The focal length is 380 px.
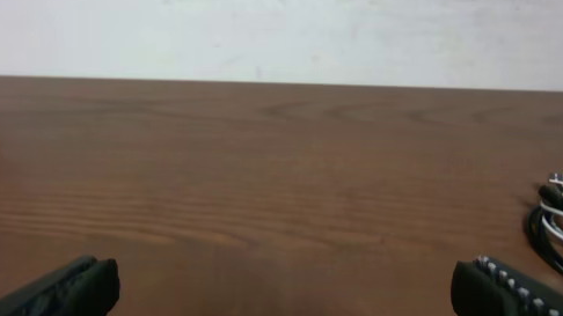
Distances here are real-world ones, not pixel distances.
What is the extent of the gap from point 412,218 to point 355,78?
1.012 ft

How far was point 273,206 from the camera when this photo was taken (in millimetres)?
361

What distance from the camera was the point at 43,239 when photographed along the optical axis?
323 millimetres

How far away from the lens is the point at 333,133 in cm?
47.5

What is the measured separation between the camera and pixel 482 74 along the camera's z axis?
22.98 inches

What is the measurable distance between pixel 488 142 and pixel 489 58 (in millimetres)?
185

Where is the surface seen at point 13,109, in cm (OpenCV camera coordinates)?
(-37.1, -6.8, 52.2)

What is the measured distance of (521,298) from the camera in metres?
0.072

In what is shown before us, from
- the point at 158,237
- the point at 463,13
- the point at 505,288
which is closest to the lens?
the point at 505,288

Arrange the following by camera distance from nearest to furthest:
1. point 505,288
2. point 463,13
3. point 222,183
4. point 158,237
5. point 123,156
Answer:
1. point 505,288
2. point 158,237
3. point 222,183
4. point 123,156
5. point 463,13

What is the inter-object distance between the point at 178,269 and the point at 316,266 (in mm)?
108

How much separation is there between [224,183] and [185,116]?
0.531ft

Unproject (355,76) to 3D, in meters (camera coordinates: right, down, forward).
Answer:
(0.118, -0.130, 0.596)

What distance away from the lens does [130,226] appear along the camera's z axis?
0.337 meters

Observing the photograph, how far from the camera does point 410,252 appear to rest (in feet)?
1.029

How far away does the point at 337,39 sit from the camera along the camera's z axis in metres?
0.564

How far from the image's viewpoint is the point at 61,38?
585 millimetres

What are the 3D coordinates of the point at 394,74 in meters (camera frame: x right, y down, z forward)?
(0.180, -0.133, 0.591)

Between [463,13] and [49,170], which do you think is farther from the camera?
[463,13]

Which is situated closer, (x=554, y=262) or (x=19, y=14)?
(x=554, y=262)

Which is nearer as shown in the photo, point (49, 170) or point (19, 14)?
point (49, 170)

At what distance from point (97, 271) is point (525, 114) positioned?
0.598 metres

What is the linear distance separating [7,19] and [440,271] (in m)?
0.683
